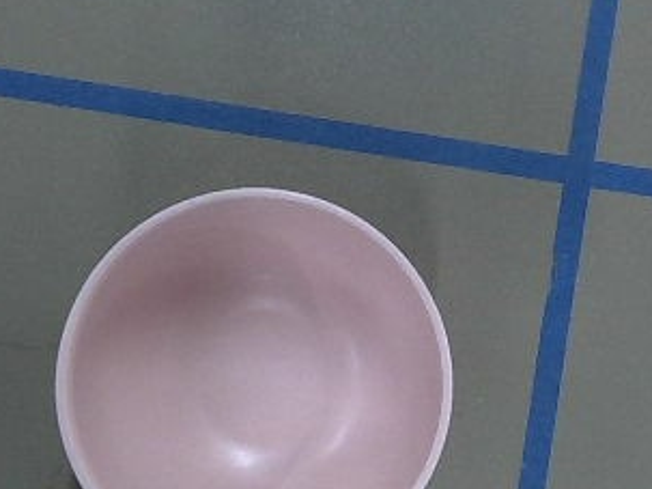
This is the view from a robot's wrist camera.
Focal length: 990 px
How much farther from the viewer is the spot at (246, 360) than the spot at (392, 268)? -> 4.9cm.
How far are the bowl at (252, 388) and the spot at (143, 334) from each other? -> 4.5cm.
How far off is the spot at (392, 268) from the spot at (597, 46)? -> 13.0cm.
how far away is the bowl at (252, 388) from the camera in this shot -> 35.9cm.
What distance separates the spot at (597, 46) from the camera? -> 37.5cm.
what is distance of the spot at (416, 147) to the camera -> 37.0cm.
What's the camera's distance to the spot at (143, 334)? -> 34.4cm.
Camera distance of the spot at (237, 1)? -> 37.1cm.
